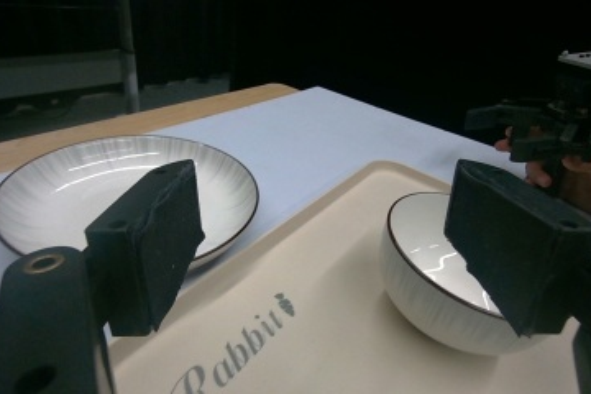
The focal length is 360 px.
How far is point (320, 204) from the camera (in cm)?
33.4
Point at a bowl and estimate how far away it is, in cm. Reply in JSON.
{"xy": [437, 293], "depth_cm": 18.1}
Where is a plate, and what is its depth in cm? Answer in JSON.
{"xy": [50, 199], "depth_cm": 27.2}
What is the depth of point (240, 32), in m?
1.337
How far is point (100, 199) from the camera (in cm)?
29.2
